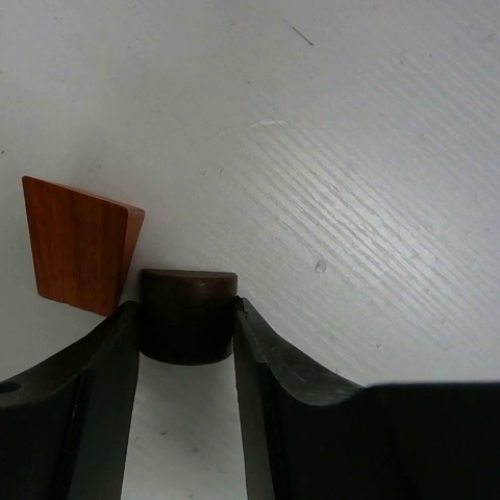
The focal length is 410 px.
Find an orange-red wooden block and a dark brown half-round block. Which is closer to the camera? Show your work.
Orange-red wooden block: at (82, 233), depth: about 11.4 cm
Dark brown half-round block: at (184, 320), depth: about 13.6 cm
Compare the depths: 11.4 < 13.6
Closer: orange-red wooden block
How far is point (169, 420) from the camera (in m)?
0.152
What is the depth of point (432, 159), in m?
0.145
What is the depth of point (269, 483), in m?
0.070
